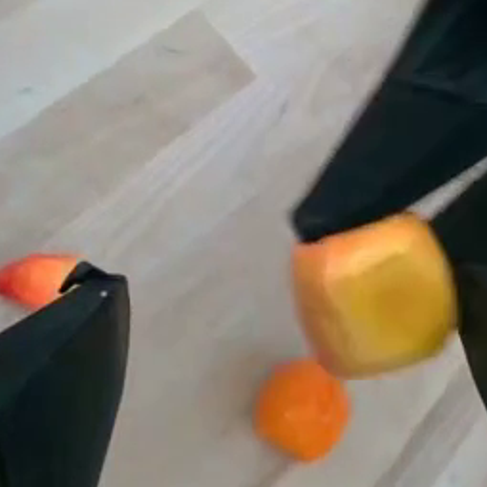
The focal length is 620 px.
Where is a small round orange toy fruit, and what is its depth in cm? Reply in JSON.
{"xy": [302, 409], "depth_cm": 26.2}
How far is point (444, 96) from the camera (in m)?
0.111
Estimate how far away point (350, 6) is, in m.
0.369
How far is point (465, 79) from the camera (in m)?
0.112
